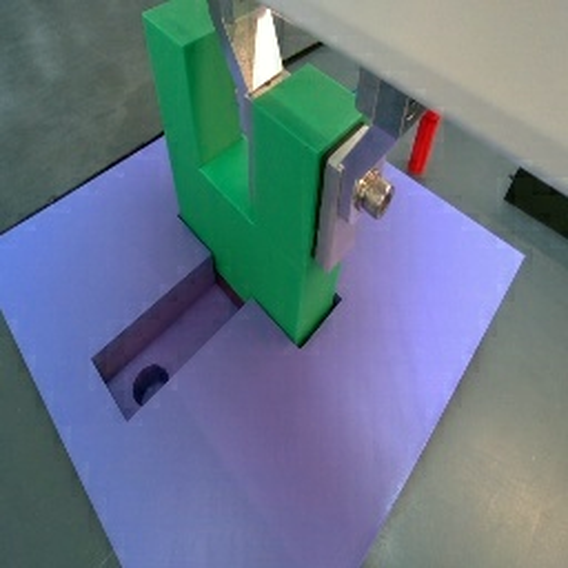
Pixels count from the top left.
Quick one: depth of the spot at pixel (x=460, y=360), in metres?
0.170
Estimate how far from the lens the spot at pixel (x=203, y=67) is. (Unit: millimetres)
149
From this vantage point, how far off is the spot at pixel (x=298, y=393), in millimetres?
161
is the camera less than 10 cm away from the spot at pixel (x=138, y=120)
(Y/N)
N
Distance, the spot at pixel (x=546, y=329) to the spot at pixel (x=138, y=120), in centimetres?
36.5
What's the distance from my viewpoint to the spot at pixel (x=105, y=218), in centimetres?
21.6
